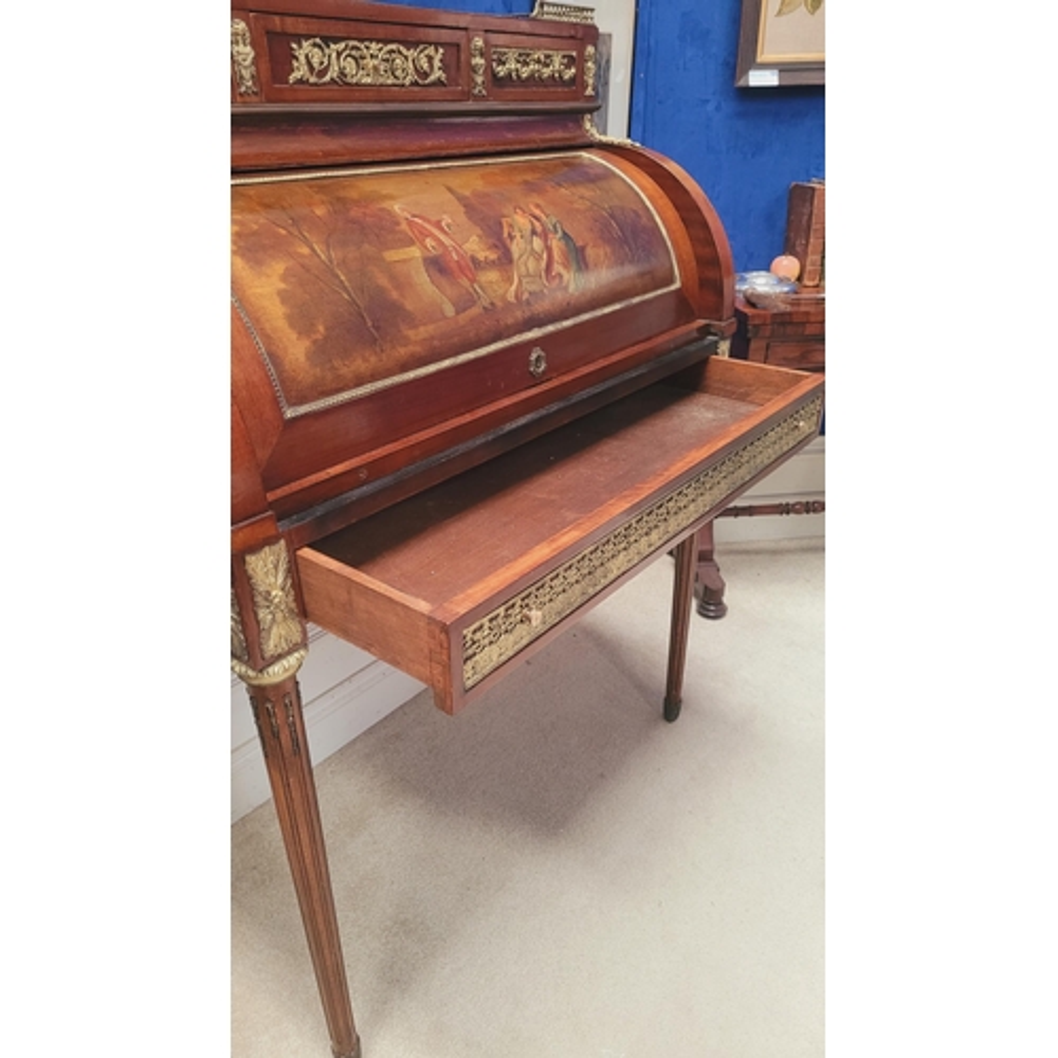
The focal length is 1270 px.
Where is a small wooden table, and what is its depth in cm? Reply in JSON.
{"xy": [775, 350], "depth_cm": 259.6}
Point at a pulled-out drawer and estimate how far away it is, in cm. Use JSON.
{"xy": [551, 523], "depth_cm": 154.0}
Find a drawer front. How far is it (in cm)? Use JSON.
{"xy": [627, 549], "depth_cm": 147.4}
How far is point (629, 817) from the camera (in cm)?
207.0
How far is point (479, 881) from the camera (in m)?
1.943
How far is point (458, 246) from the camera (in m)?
1.556
